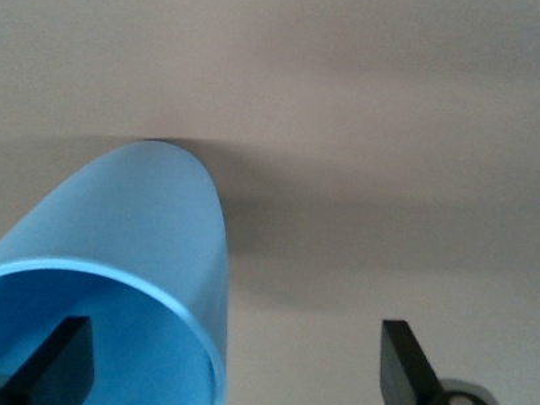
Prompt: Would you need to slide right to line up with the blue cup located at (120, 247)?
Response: nope

